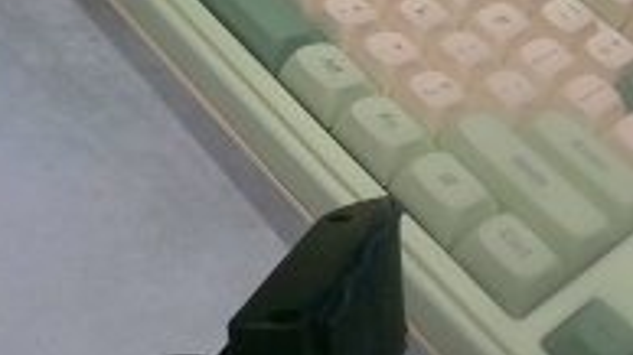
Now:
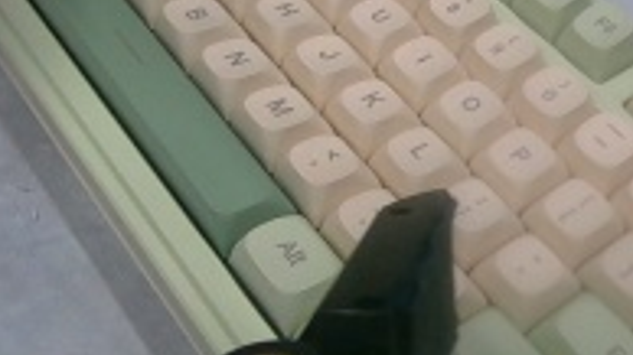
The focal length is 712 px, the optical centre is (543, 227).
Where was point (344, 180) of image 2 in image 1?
[366, 24]
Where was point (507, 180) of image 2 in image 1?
[491, 35]
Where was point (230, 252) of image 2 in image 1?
[281, 66]
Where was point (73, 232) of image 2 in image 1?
[136, 70]
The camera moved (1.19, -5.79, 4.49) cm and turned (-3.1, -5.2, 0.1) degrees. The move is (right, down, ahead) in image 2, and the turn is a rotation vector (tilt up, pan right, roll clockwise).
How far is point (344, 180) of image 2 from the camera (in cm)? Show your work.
In image 1: (366, 24)
Lens distortion: small
Corrected for the turn = (366, 24) rotated by (3.1, 5.2, -0.1) degrees = (431, -14)
Parallax in y = -14 − 180 = -194 px
Pixels from centre = -14 − 227 = -241 px
Depth = (focal length × move down − pixels from centre × move ahead) / parallax = (712 × (-5.79) − (-241) × 4.49) / (-194) = (-4122.48 − (-1082.09)) / (-194) = -3040.39 / (-194) = 15.7 cm
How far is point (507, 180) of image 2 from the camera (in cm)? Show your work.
In image 1: (491, 35)
Lens distortion: small
Corrected for the turn = (491, 35) rotated by (3.1, 5.2, -0.1) degrees = (555, -6)
Parallax in y = -6 − 180 = -186 px
Pixels from centre = -6 − 227 = -233 px
Depth = (focal length × move down − pixels from centre × move ahead) / parallax = (712 × (-5.79) − (-233) × 4.49) / (-186) = (-4122.48 − (-1046.17)) / (-186) = -3076.31 / (-186) = 16.5 cm
